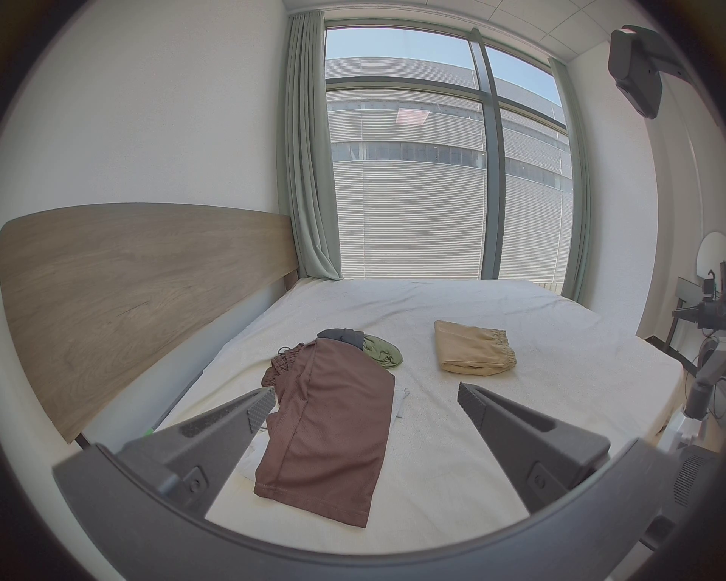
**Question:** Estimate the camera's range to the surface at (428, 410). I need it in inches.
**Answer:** 15.1 in

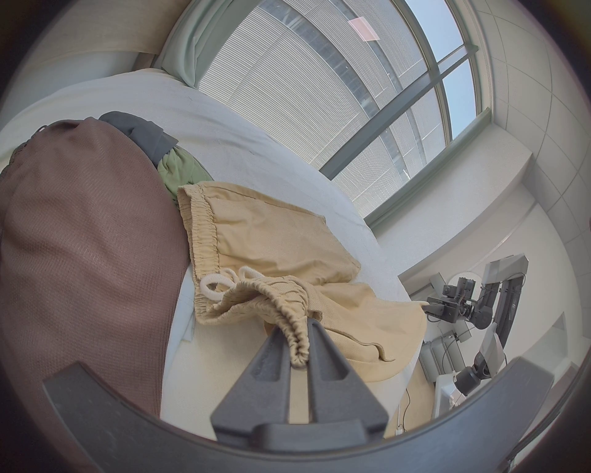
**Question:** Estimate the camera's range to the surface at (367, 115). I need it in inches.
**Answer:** 45.1 in

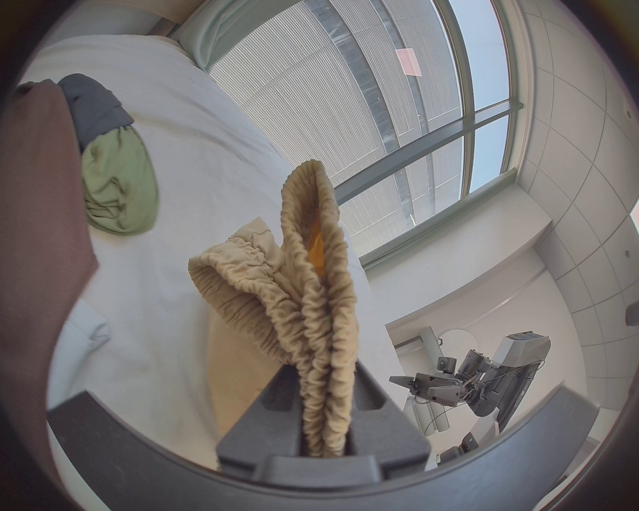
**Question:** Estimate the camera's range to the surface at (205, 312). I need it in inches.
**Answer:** 6.9 in

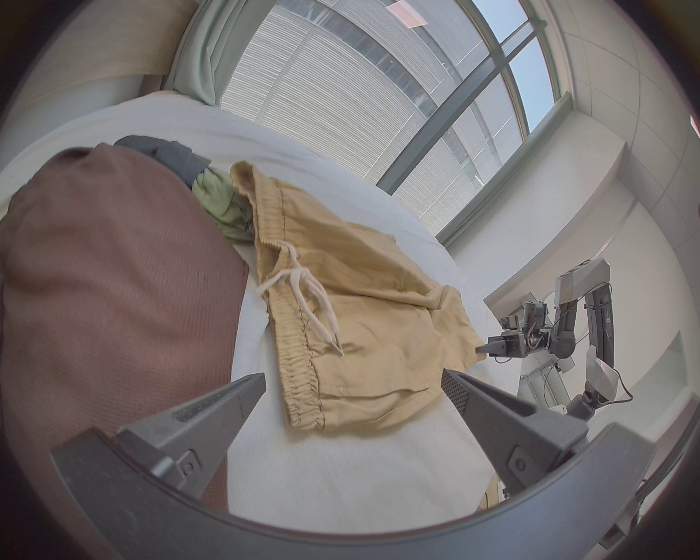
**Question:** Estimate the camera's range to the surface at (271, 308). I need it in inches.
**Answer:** 6.7 in

